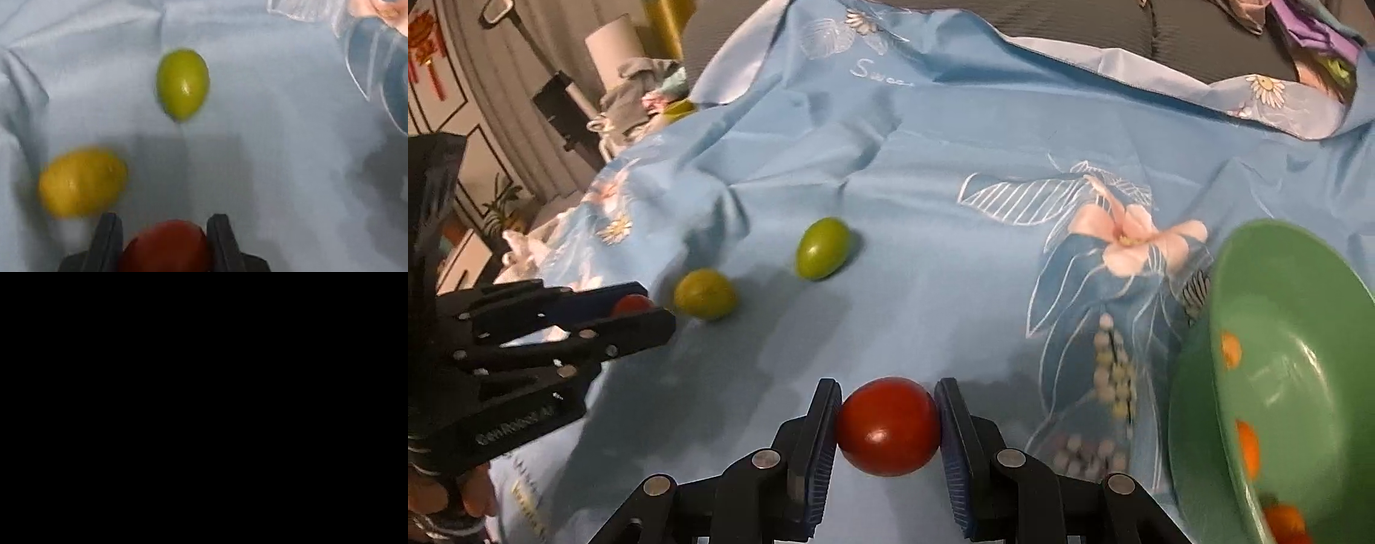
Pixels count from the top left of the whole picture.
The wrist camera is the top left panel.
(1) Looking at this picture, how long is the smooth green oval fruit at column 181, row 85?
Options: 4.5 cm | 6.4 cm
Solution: 4.5 cm
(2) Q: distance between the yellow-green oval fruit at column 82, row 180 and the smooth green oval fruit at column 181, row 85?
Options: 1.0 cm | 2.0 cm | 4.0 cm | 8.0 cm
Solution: 8.0 cm
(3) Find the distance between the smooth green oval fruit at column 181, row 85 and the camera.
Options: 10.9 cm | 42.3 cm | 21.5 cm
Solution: 21.5 cm
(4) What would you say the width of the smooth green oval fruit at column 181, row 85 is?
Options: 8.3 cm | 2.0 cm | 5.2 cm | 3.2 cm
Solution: 3.2 cm
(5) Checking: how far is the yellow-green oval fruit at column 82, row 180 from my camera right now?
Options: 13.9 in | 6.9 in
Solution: 6.9 in
